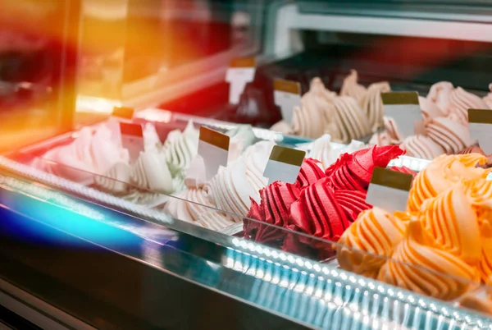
Give the depth of the red ice cream swirl at x=361, y=167 relative to the camera. Answer: ~1.32 m
Which is farther away in this picture, the orange ice cream swirl at x=428, y=268 or the white label tag at x=213, y=150? Answer: The white label tag
From the camera's point of view, is the point at x=425, y=138 or the point at x=115, y=95 farther away? Answer: The point at x=115, y=95
Looking at this photo, what's the depth of the point at x=111, y=7? Answer: ~2.01 m
Would you say the point at x=83, y=109 lies more than 1 m from where the camera is? Answer yes or no. Answer: Yes
